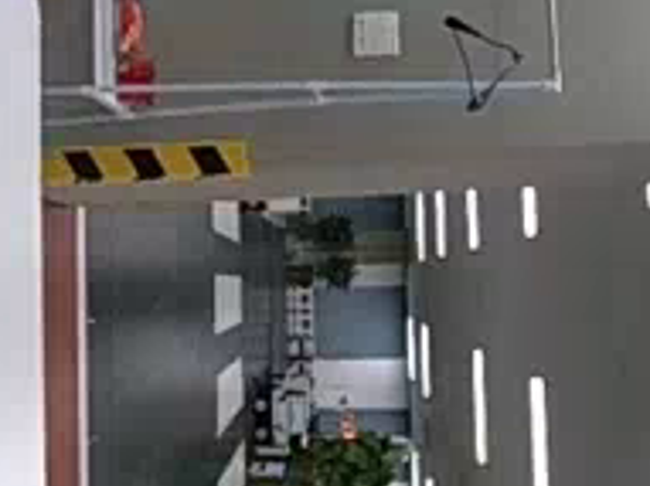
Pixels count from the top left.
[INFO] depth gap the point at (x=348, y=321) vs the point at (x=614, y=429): 8.08 m.
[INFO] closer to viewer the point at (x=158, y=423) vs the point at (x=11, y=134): The point at (x=11, y=134).
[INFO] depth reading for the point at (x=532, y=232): 6.43 m.
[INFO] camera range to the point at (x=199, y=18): 2.10 m.
